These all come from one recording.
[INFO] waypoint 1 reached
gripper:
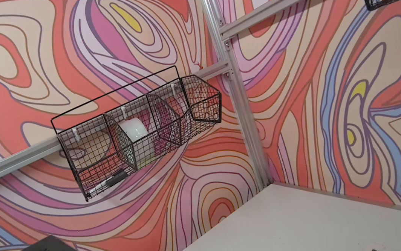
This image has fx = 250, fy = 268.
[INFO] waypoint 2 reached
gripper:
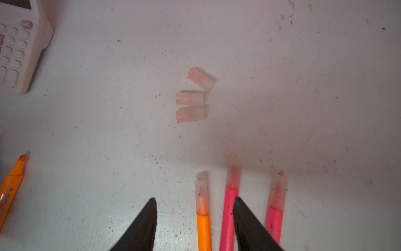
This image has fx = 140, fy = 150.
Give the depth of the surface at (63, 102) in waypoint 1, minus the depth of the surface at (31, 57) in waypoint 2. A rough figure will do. 351 millimetres
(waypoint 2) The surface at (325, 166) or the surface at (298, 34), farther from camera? the surface at (298, 34)
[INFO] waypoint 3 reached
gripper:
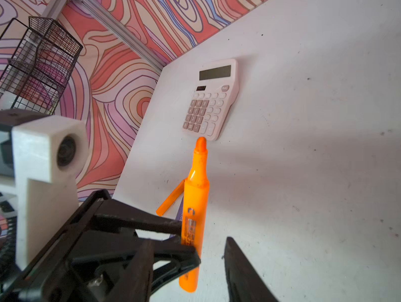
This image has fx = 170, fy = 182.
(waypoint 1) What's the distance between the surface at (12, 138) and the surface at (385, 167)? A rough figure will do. about 810 millimetres
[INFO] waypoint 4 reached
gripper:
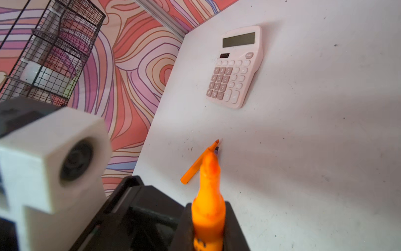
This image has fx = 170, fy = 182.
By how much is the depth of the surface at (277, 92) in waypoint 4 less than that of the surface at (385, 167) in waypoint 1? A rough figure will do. 367 millimetres
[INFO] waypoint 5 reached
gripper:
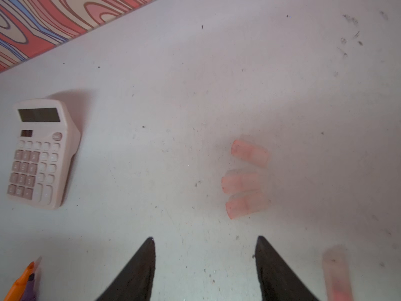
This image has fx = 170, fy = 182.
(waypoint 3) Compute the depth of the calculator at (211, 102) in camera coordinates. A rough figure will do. about 342 millimetres
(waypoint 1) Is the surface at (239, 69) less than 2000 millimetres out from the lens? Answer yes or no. yes
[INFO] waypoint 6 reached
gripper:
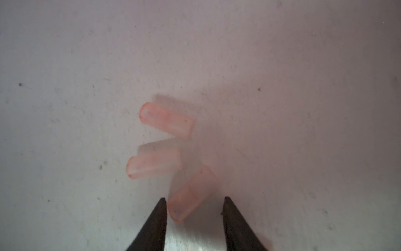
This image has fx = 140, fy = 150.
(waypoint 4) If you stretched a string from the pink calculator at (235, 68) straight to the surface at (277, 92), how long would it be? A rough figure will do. about 104 millimetres
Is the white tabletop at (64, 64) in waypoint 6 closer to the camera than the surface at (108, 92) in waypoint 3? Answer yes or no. yes
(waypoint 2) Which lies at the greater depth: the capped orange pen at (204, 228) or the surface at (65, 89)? the surface at (65, 89)
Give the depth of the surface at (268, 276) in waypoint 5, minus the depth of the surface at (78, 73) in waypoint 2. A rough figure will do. -140 millimetres
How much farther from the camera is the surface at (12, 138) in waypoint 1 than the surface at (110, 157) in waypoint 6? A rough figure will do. 381 millimetres
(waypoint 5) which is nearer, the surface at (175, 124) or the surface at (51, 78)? the surface at (175, 124)
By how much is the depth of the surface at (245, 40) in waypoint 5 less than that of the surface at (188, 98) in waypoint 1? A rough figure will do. 511 millimetres
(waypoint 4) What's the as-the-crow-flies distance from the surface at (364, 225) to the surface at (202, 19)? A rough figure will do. about 685 millimetres
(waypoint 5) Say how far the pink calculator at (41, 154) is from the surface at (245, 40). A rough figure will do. about 319 millimetres
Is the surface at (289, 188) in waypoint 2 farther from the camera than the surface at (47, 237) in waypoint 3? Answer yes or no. yes
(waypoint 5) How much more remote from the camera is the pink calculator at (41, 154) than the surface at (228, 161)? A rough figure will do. about 68 millimetres
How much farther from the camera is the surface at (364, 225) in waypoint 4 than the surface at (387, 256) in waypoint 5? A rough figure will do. 27 millimetres
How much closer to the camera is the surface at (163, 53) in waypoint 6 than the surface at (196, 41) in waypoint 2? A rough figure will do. 97 millimetres
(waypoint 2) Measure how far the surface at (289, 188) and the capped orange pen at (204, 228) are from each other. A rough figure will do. about 109 millimetres
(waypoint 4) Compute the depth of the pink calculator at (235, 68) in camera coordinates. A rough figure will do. about 329 millimetres
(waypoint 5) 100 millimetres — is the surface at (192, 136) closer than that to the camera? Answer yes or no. no
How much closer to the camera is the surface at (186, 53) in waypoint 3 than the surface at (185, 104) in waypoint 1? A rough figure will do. 149 millimetres
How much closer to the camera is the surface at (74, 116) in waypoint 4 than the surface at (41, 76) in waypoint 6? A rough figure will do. 47 millimetres
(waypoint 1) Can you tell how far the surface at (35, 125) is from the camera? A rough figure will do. about 519 millimetres
